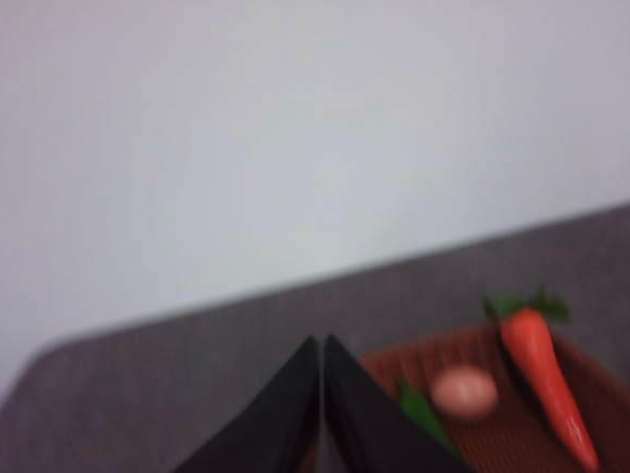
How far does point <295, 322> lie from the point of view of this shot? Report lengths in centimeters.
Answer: About 68.2 centimeters from the camera.
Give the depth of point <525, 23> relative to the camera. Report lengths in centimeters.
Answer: 73.1 centimeters from the camera.
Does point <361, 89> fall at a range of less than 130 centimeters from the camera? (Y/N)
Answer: Y
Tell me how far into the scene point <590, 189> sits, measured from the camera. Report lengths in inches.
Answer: 33.2 inches.
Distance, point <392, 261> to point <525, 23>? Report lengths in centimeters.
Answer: I'd say 41.4 centimeters.
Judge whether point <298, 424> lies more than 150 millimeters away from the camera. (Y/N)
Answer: N
